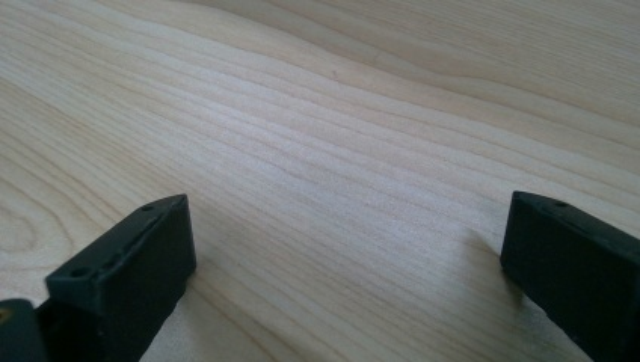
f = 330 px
* **deeper object, the spot at pixel (79,49) vs the spot at pixel (224,284):** spot at pixel (79,49)
* **point-to-point distance the spot at pixel (79,49)–the spot at pixel (224,284) (inches):** 4.7
* **the spot at pixel (418,210) distance from viewpoint (inches):** 4.1
* **depth reading for the spot at pixel (459,219) (inches):** 4.1
* **depth at the spot at pixel (421,74) (inches):** 5.2
* **depth of the spot at pixel (172,190) (inches):** 4.2
* **the spot at pixel (409,125) depth (from camera) (inches):** 4.7
* **the spot at pixel (409,125) / the spot at pixel (172,190) distance (inches):** 3.4
